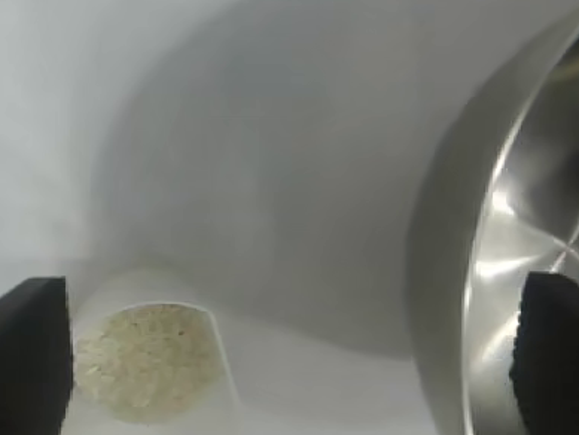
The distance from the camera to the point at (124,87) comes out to thirty-one centimetres.
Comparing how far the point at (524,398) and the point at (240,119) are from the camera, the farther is the point at (240,119).
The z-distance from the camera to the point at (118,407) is thirty-one centimetres.
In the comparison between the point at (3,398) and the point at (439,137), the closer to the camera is the point at (3,398).
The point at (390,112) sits thirty-three centimetres from the camera.
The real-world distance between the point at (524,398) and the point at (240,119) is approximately twenty-two centimetres.
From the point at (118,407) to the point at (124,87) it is thirteen centimetres.
